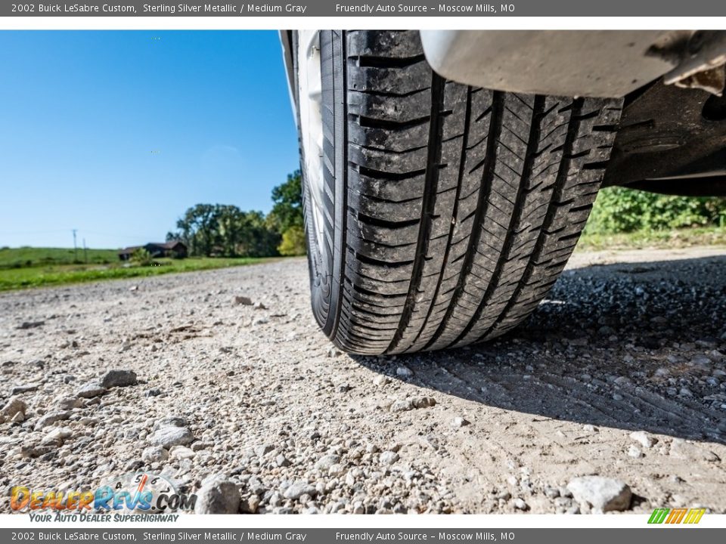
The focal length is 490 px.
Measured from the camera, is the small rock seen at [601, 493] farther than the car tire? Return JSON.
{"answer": false}

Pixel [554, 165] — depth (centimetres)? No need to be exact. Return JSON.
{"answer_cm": 40}

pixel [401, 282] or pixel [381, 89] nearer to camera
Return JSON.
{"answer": "pixel [381, 89]"}

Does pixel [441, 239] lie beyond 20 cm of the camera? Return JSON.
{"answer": true}

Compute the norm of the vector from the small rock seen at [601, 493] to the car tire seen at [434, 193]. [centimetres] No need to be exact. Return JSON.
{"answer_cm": 24}

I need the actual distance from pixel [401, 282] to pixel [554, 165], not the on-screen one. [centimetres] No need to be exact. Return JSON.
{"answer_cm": 16}

